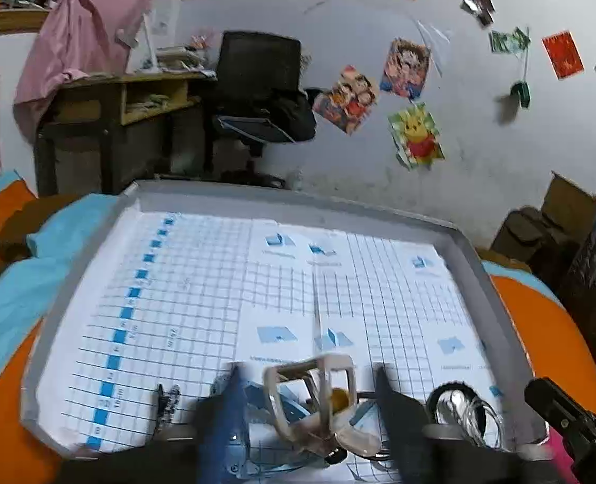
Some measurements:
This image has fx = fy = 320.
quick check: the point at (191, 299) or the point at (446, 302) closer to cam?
the point at (191, 299)

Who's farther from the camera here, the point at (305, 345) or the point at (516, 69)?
the point at (516, 69)

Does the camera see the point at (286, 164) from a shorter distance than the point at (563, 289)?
no

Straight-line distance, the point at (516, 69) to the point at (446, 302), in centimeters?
214.6 centimeters

